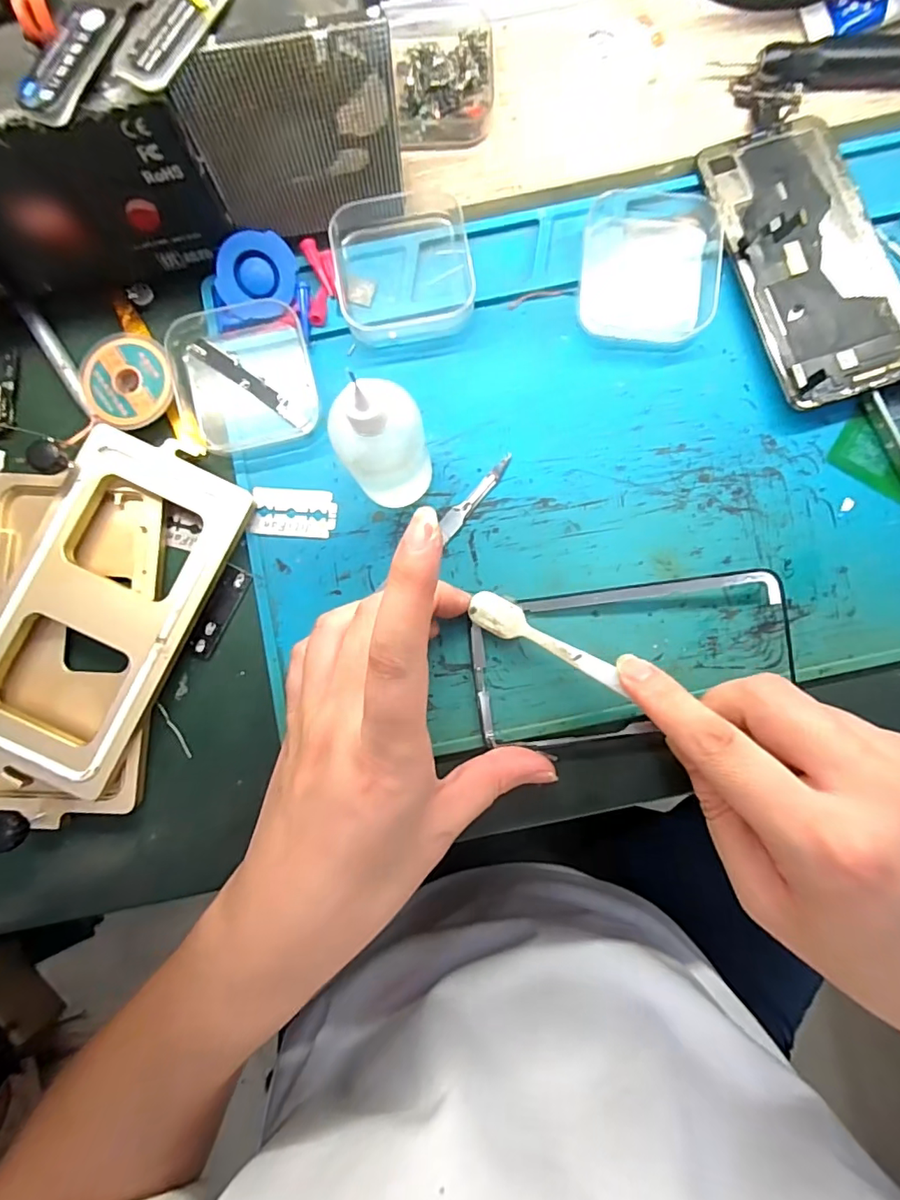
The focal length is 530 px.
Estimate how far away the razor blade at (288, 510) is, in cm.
25.3
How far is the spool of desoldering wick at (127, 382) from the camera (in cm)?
25.1
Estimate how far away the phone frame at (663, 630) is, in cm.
24.2
